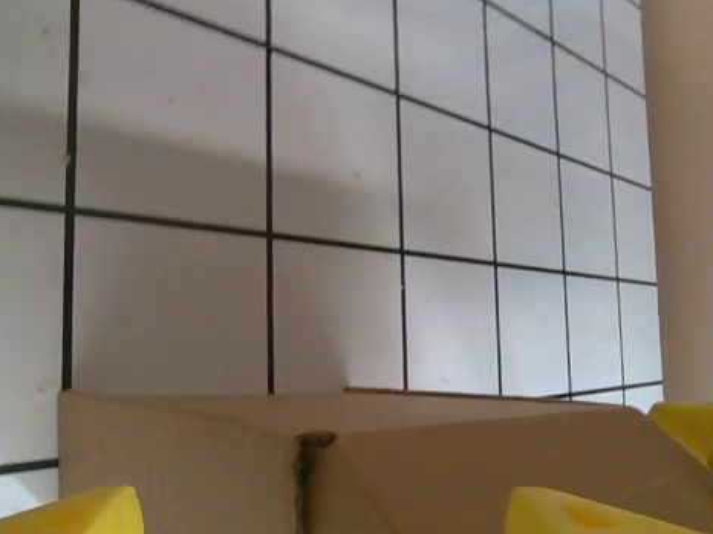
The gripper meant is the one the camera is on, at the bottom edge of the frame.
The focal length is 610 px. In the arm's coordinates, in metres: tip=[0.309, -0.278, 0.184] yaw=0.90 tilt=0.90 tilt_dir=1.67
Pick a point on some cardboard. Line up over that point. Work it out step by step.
Cardboard: pixel (320, 527)
Where the gripper would land: (2, 427)
Error right in the picture: about 0.024 m
Error up in the picture: about -0.011 m
Picture right, in the arm's axes = (cos(yaw), sin(yaw)) = (cos(0.90), sin(0.90)) = (0.622, 0.783)
Picture up, in the arm's axes = (-sin(yaw), cos(yaw)) = (-0.783, 0.622)
Move = error right * picture right + error up * picture up = 0.024 * (0.622, 0.783) + (-0.011) * (-0.783, 0.622) = (0.024, 0.012) m
Goal = tip + move = (0.309, -0.278) + (0.024, 0.012) = (0.333, -0.266) m
Length of the move = sqrt(0.024^2 + 0.012^2) = 0.027 m
Lined up to begin with (within 0.02 m)? 0.027 >= 0.02, so no
